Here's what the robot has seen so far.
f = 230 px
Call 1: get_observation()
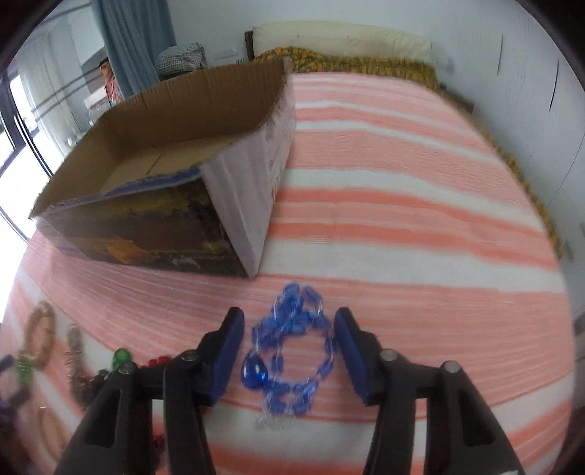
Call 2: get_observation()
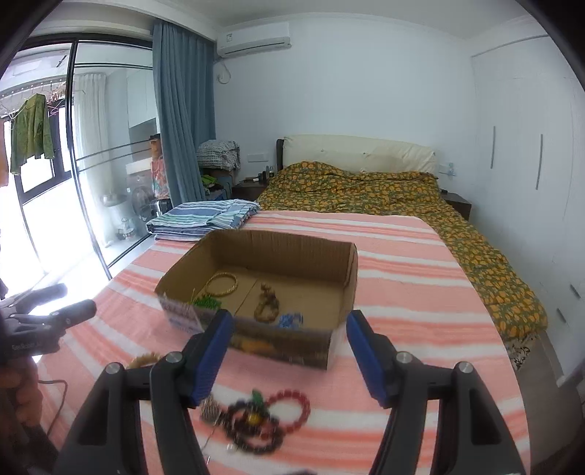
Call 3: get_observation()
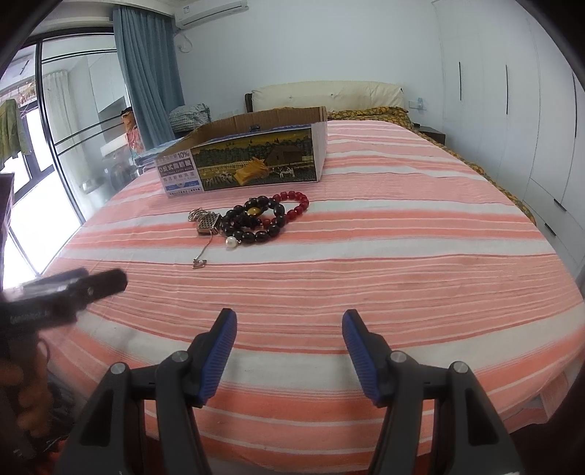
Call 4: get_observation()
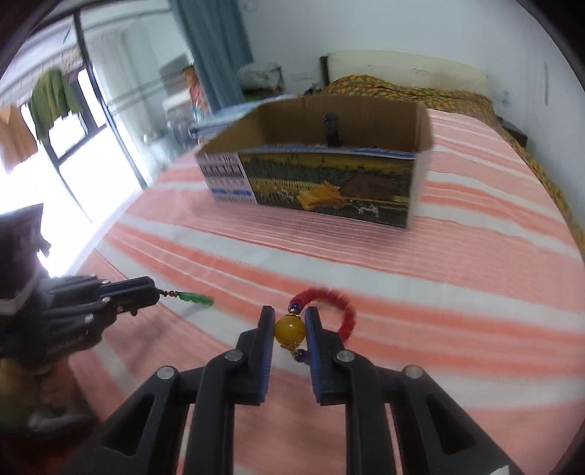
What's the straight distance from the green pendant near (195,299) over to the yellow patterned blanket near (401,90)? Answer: 221.4 cm
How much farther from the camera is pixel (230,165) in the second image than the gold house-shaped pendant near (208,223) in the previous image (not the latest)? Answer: 207.4 cm
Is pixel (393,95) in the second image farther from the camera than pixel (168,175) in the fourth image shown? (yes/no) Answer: Yes
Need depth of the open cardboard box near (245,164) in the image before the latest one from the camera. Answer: 30.5 cm
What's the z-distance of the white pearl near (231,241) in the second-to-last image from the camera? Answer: 21.6 cm
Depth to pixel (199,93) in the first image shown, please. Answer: 18.7 cm
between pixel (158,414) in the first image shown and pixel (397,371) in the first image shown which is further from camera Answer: Pixel (158,414) in the first image shown
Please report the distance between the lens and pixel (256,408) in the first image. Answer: 9.8 cm
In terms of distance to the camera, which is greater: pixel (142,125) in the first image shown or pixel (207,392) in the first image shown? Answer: Pixel (142,125) in the first image shown
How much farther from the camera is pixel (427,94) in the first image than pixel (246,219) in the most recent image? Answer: 7.7 cm
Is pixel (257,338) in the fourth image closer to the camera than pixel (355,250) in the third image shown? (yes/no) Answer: Yes
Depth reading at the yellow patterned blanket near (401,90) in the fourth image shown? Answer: 141.6 cm
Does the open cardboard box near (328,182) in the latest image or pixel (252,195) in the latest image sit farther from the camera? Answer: Pixel (252,195) in the latest image
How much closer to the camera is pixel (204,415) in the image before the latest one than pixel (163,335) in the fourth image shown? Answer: 8.5 cm
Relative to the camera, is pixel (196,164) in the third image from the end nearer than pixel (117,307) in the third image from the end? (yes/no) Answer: No
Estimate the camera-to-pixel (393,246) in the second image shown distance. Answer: 54.2 cm
